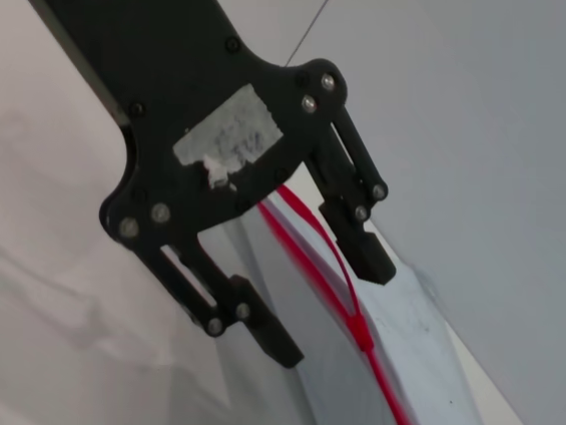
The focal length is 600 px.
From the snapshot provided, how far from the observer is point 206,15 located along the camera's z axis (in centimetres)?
14.5

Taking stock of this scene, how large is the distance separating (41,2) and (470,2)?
0.37 m

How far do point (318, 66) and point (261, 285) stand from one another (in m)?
0.22

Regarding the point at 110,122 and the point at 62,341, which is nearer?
the point at 62,341

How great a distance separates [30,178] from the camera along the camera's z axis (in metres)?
0.32

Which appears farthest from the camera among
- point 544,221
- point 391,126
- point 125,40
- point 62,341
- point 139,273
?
point 391,126

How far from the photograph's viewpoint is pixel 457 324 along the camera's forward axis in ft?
1.48

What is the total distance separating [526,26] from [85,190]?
0.30 meters

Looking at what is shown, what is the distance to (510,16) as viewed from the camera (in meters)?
0.42

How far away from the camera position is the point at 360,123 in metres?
0.52

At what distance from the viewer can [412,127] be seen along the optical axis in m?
0.48

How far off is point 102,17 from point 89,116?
27.0 centimetres

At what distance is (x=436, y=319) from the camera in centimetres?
44.6

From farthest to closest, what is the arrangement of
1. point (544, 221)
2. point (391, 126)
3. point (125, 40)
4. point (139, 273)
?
point (391, 126), point (544, 221), point (139, 273), point (125, 40)

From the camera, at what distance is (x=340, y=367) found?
0.34 m

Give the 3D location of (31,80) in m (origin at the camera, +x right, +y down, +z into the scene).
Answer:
(-0.158, -0.083, 0.386)

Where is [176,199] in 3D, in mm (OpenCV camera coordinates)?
(-27, -3, 153)

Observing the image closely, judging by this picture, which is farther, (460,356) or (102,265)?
(460,356)

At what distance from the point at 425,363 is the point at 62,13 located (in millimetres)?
328

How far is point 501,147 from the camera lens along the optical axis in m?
0.42

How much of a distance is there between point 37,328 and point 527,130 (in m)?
0.32

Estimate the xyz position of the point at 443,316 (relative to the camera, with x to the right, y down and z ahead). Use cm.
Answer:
(12.1, 7.9, 46.0)

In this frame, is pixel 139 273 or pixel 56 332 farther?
pixel 139 273
